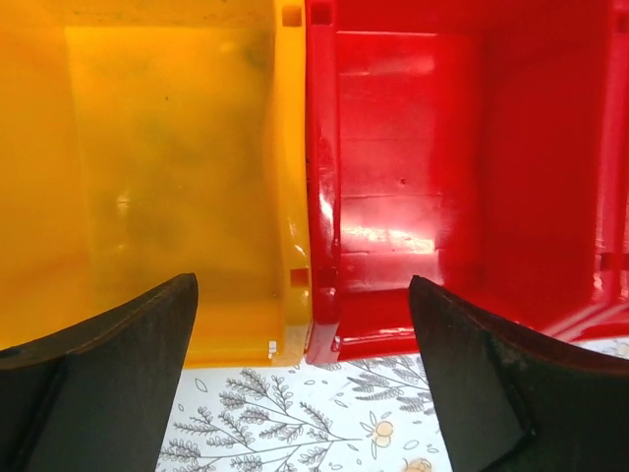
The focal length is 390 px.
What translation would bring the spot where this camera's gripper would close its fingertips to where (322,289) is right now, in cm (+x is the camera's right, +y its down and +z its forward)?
(0.8, 0.1, 0.0)

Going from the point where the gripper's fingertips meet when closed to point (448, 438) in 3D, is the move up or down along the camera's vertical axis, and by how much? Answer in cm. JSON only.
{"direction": "down", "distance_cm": 3.9}

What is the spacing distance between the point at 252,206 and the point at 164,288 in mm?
93

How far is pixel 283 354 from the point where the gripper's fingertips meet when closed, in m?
0.04

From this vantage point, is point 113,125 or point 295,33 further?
point 113,125

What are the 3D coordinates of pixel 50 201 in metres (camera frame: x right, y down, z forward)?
(-0.120, -0.018, 0.178)

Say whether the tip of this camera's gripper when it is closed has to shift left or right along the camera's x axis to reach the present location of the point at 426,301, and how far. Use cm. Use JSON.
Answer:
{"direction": "right", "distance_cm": 4.2}

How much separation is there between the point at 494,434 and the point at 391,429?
17.2cm

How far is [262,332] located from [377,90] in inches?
5.57

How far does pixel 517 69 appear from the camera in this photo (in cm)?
19.0

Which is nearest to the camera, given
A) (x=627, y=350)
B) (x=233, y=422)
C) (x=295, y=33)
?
(x=295, y=33)

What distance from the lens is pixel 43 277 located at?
0.17 metres

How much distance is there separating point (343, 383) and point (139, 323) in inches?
6.28

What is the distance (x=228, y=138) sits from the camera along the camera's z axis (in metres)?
0.20

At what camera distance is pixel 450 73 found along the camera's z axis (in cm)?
21.1

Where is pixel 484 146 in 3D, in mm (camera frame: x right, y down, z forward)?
(101, -53, 218)

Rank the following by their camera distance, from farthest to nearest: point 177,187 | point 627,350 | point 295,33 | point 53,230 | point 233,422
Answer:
point 627,350
point 233,422
point 177,187
point 53,230
point 295,33

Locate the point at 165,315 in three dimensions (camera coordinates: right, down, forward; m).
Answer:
(-0.043, 0.023, 0.118)

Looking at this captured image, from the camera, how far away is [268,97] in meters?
0.20

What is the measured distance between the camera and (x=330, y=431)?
0.23 metres

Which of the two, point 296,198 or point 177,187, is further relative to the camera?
point 177,187

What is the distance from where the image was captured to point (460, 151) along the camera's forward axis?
8.57 inches

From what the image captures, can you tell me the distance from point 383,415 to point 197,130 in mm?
198

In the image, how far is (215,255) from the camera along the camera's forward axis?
21.1cm

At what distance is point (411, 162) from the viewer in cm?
21.6

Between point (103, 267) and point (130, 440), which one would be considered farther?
point (103, 267)

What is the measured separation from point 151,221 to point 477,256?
18.6 cm
